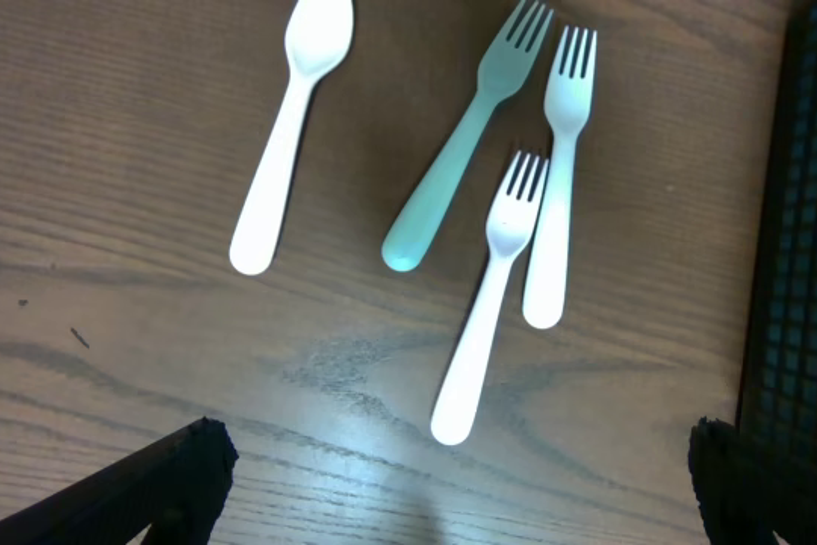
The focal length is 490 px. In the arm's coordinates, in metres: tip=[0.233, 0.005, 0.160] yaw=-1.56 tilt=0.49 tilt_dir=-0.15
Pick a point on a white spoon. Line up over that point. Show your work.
White spoon: pixel (291, 129)
Going straight down, the gripper lands at: (426, 342)
Gap right in the picture: about -0.073 m
Gap up in the picture: about 0.113 m
Picture right, in the arm's axes = (cos(yaw), sin(yaw)) = (cos(-1.56), sin(-1.56)) = (0.011, -1.000)
Picture up, in the arm's axes = (-sin(yaw), cos(yaw)) = (1.000, 0.011)
Move = gap right * picture right + gap up * picture up = -0.073 * (0.011, -1.000) + 0.113 * (1.000, 0.011) = (0.112, 0.074) m
Target = tip + move = (0.233, 0.005) + (0.112, 0.074) = (0.345, 0.079) m
Length of the move = sqrt(0.112^2 + 0.074^2) = 0.134 m
Lined up before moving (within 0.02 m)? 0.134 >= 0.02, so no
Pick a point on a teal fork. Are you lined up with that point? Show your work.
Teal fork: pixel (460, 144)
Going straight down, the gripper lands at: (426, 342)
Gap right in the picture: about 0.017 m
Gap up in the picture: about 0.107 m
Picture right, in the arm's axes = (cos(yaw), sin(yaw)) = (cos(-1.56), sin(-1.56)) = (0.011, -1.000)
Picture up, in the arm's axes = (-sin(yaw), cos(yaw)) = (1.000, 0.011)
Move = gap right * picture right + gap up * picture up = 0.017 * (0.011, -1.000) + 0.107 * (1.000, 0.011) = (0.107, -0.016) m
Target = tip + move = (0.233, 0.005) + (0.107, -0.016) = (0.340, -0.011) m
Length of the move = sqrt(0.107^2 + (-0.016)^2) = 0.108 m
Lined up (within 0.02 m)? 0.108 >= 0.02, so no
